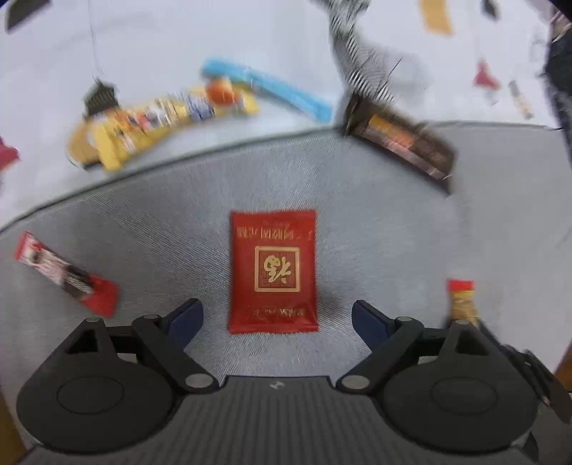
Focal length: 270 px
Question: Which is nearer in depth, the surface at x=221, y=333 or the surface at x=395, y=78?
Answer: surface at x=221, y=333

Question: Which one is more distant from the lens: the surface at x=429, y=164 or the surface at x=350, y=334?
Answer: surface at x=429, y=164

Question: Please compare the surface at x=413, y=182 and the surface at x=158, y=110 and say which is nearer to the camera.
Answer: surface at x=158, y=110

Question: distance from camera to the surface at x=186, y=142, in m? Number only.
Answer: 0.169

Question: In three-dimensional space, how far apart are the surface at x=350, y=334 and the surface at x=221, y=333, in m? Number only.
Answer: 0.083

